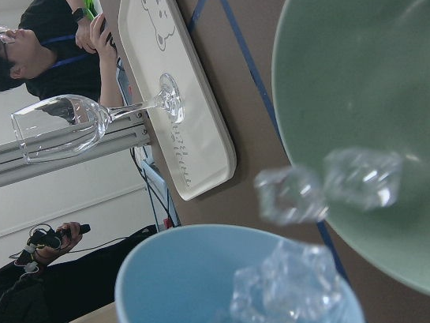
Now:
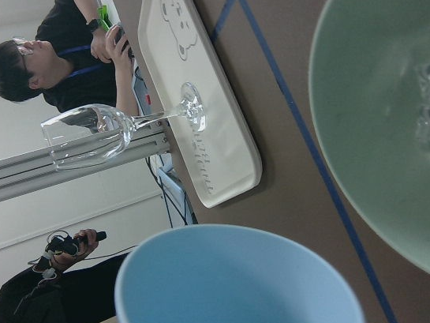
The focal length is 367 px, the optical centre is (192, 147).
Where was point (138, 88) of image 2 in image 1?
[122, 79]
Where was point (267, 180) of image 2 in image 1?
[241, 173]
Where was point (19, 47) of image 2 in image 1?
[0, 35]
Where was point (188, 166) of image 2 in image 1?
[167, 158]
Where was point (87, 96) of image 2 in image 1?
[71, 87]
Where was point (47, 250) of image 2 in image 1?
[29, 244]
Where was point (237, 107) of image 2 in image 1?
[212, 98]
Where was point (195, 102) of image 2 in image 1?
[173, 93]
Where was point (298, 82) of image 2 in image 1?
[271, 74]
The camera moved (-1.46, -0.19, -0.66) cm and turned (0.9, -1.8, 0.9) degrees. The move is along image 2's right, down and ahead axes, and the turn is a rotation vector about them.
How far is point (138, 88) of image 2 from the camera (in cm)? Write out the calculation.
Same point in image 1: (122, 79)
Lens distortion: small
Without the rotation = (122, 79) rotated by (-0.9, 1.8, -0.9) degrees = (133, 86)
Disparity in x = 133 - 138 = -5 px, too small to triangulate
Depth ≈ 108.1 cm
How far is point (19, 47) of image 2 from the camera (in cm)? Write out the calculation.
Same point in image 1: (0, 35)
Lens distortion: small
Without the rotation = (0, 35) rotated by (-0.9, 1.8, -0.9) degrees = (14, 46)
Disparity in x = 14 - 19 = -5 px, too small to triangulate
Depth ≈ 136.2 cm
